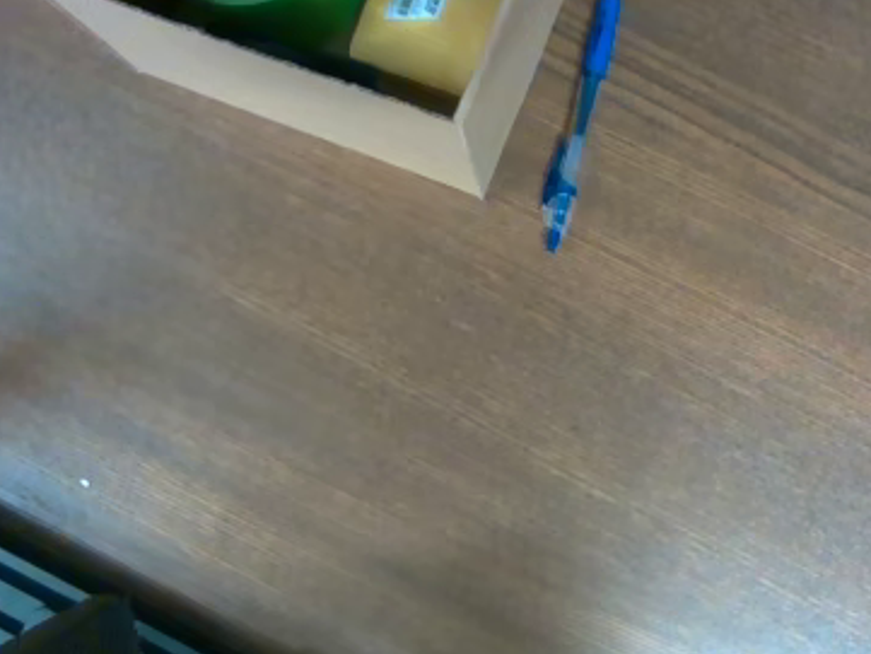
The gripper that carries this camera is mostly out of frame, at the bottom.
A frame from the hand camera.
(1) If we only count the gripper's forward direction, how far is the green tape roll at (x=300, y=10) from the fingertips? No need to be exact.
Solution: 13in
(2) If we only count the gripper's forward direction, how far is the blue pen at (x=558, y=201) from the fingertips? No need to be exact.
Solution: 12in
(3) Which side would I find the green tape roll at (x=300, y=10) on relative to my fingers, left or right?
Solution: left
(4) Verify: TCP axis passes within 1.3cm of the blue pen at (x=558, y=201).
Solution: no
